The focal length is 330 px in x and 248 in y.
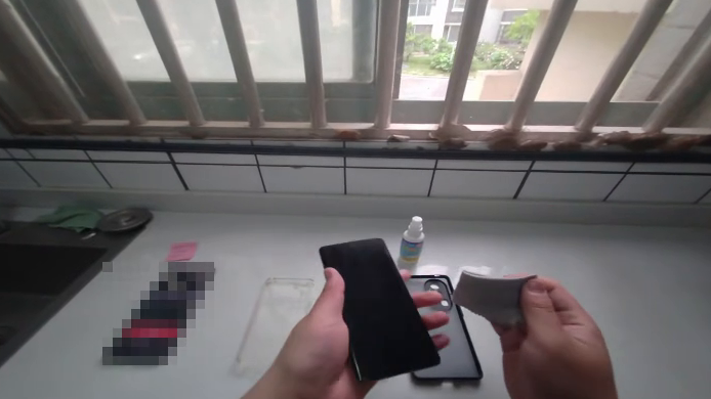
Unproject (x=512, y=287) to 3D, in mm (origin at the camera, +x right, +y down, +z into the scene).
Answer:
(139, 105, 296)

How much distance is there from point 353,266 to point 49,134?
61.7cm

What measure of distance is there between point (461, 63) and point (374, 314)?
421mm

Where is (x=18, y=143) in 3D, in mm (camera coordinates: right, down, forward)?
(-601, -134, 571)

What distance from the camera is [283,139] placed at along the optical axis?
20.81 inches

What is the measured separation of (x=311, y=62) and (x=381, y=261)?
0.36 meters

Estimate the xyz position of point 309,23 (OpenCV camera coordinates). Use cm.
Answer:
(-5.8, -29.2, 40.2)

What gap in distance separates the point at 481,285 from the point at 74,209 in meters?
0.70

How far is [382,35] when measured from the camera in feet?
1.38

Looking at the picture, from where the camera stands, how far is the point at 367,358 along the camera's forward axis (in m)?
0.28

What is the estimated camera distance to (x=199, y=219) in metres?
0.63

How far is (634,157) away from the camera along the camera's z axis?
0.52 meters

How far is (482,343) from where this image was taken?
0.40 m

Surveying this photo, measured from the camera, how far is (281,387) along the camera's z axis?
247 millimetres

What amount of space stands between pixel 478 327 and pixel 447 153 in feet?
1.09

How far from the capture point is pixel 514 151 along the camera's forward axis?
0.52 m

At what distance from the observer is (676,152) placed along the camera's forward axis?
1.655 ft
